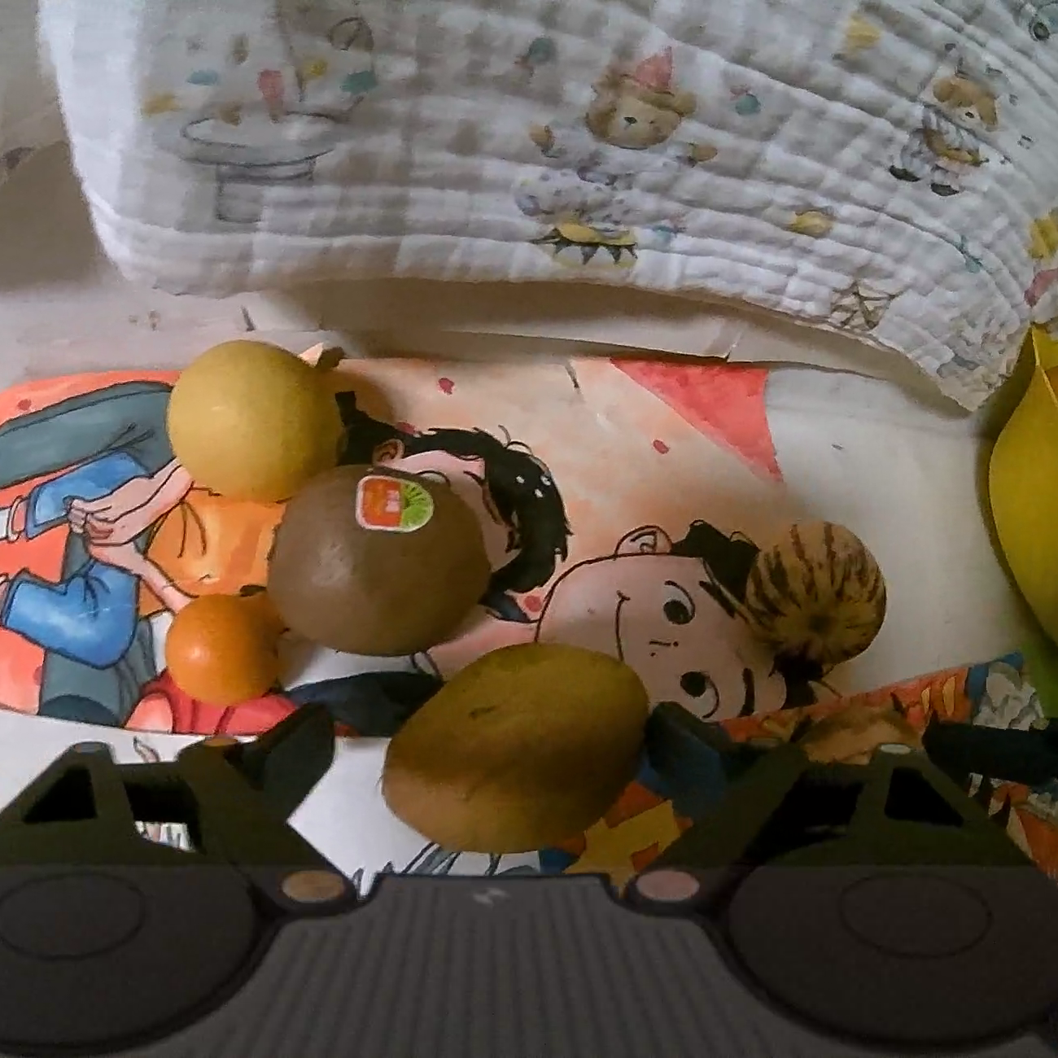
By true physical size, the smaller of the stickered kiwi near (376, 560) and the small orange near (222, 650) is the small orange.
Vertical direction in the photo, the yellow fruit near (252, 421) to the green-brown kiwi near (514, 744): down.
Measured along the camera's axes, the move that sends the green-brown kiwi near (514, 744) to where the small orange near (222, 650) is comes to 82 millimetres to the left, 17 millimetres up and 23 millimetres forward.
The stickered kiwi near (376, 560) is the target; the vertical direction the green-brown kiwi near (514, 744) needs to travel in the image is up.
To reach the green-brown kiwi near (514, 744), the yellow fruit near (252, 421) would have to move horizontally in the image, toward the right.
